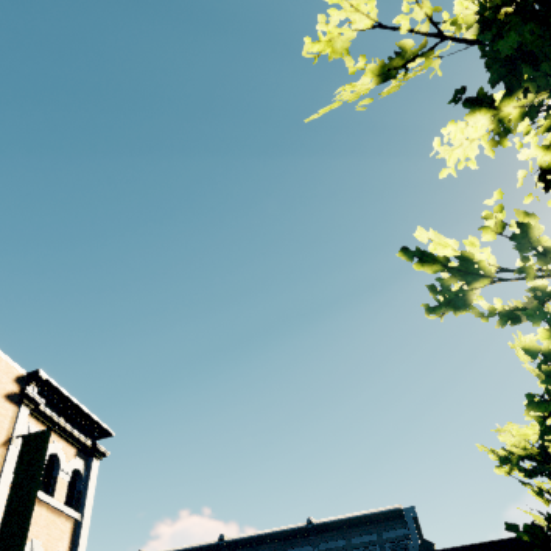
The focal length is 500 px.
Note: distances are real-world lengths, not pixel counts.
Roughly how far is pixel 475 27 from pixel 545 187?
1.55 meters

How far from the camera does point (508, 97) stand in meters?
4.69

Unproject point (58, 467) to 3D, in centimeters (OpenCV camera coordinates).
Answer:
(-564, 504, 1216)

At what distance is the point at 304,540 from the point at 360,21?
25.7 m

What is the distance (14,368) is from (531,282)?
1155cm

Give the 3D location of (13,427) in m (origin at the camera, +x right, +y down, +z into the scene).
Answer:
(-6.11, 3.58, 11.00)

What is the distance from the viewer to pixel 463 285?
167 inches

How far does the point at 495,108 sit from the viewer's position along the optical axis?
4.75 metres

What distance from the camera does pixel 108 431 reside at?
14209mm

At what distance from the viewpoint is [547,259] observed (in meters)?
3.89

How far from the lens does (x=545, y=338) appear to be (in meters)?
3.47

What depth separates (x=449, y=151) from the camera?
16.5ft

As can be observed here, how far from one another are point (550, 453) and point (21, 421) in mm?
12966

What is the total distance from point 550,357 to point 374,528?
23937 mm

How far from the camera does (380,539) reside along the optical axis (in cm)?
2372

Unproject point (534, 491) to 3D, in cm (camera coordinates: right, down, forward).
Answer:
(650, 548, 1210)

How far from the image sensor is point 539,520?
1247cm
